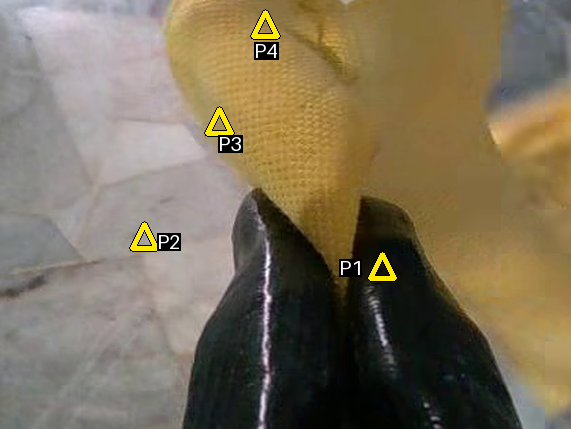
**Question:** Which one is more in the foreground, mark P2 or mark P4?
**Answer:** Mark P4

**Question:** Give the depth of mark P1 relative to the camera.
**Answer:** 2.6 inches

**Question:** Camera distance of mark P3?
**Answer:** 3.2 inches

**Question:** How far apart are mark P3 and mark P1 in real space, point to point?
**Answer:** 1.3 inches

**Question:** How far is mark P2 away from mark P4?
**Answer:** 28.0 inches

